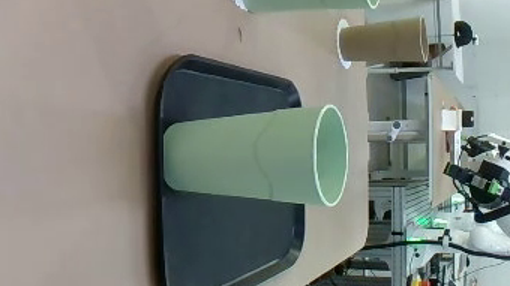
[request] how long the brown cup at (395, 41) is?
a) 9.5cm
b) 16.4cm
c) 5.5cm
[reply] b) 16.4cm
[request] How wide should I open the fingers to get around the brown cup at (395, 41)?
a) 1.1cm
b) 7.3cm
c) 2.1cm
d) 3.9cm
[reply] b) 7.3cm
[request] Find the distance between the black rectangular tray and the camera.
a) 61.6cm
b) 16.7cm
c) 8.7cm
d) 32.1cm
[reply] a) 61.6cm
